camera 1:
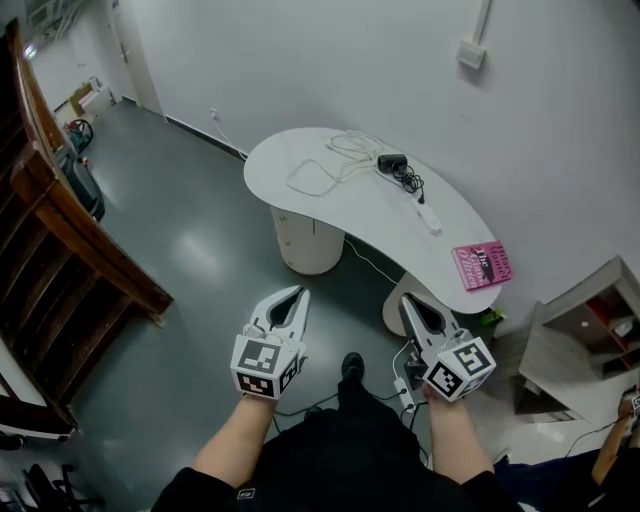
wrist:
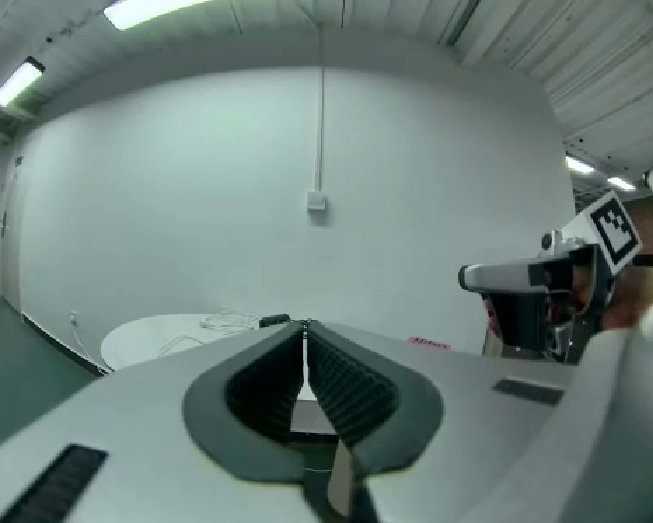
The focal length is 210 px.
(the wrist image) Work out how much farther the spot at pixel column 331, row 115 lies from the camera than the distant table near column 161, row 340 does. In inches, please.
13.7

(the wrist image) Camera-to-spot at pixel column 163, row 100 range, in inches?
34.3

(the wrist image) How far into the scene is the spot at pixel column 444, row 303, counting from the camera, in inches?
41.8

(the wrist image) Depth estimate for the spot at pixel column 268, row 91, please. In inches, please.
36.3

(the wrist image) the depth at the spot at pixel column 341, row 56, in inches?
36.5

